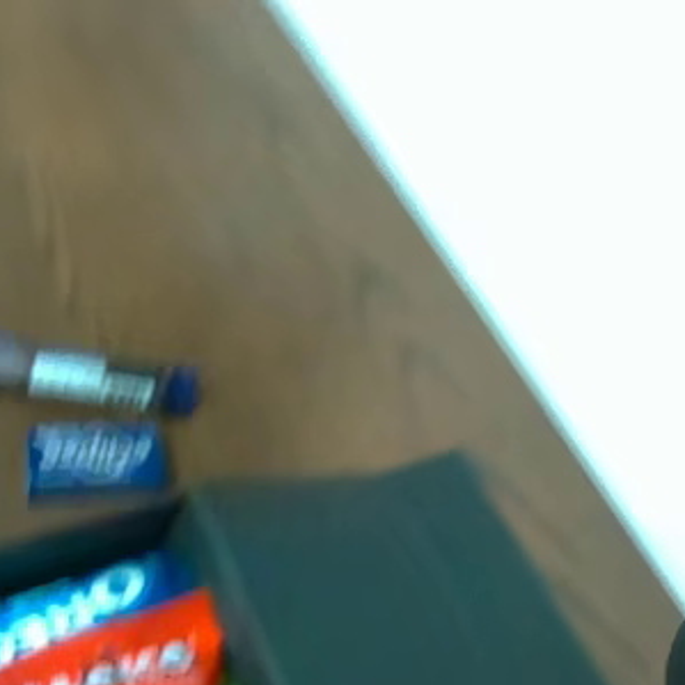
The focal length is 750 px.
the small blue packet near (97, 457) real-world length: 76 mm.
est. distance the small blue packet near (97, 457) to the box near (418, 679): 218 mm.
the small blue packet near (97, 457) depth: 430 mm.
